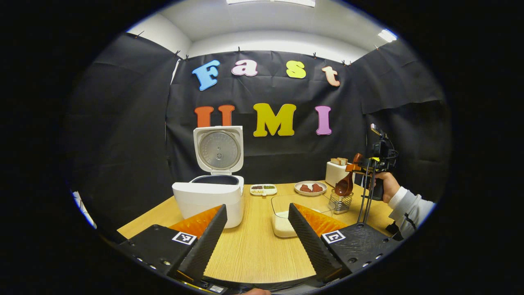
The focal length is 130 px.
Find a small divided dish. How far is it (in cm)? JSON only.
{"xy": [263, 189], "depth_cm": 70.5}
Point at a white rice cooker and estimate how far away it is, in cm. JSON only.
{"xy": [208, 197], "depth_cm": 29.8}
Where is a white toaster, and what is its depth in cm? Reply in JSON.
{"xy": [336, 171], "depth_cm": 63.6}
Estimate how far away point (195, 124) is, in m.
0.872
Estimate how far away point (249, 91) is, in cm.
88.8
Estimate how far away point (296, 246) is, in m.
0.247
